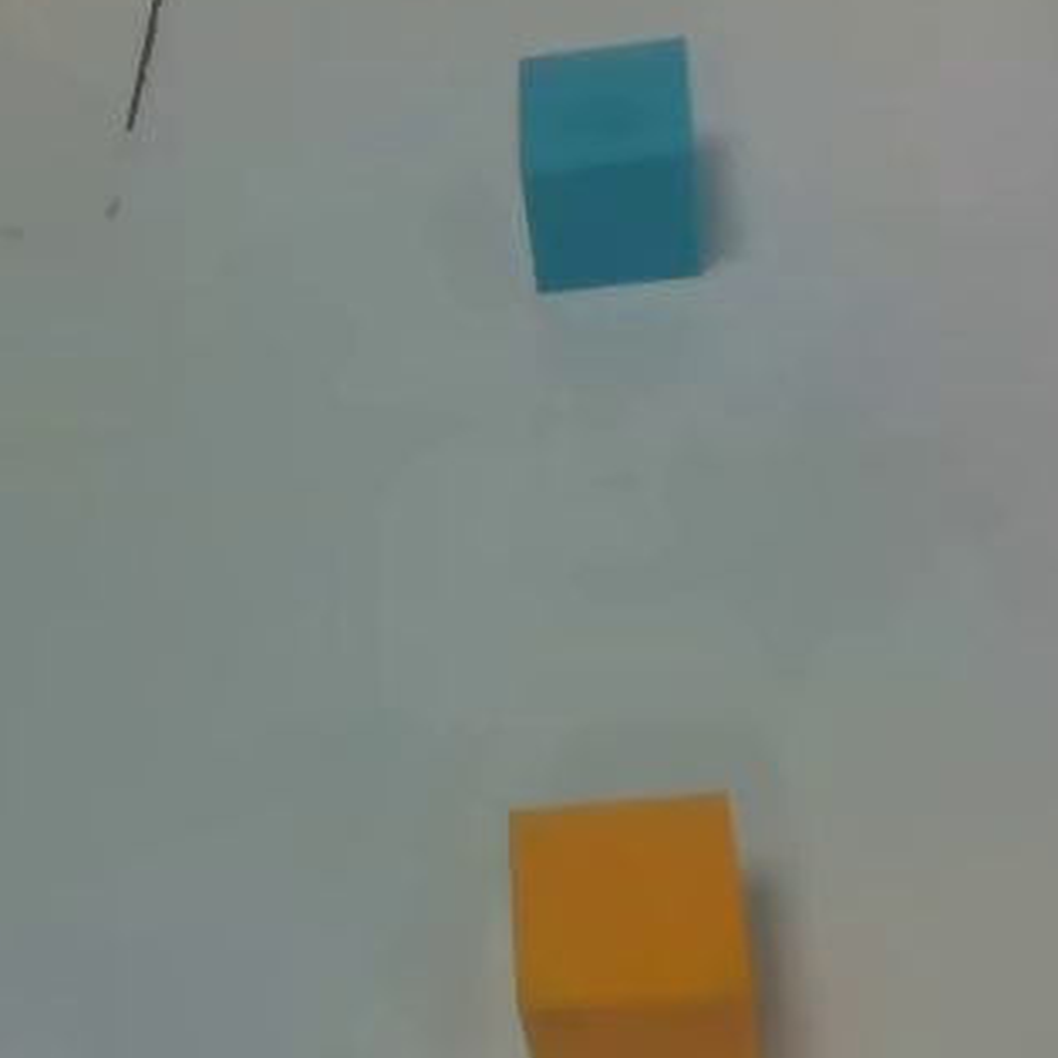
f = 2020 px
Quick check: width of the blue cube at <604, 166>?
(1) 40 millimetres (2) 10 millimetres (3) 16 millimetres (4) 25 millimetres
1
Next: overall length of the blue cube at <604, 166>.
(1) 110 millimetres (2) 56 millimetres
2
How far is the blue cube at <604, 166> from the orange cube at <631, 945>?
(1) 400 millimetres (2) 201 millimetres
2
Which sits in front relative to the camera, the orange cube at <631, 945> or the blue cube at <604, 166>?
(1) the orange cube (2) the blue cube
1
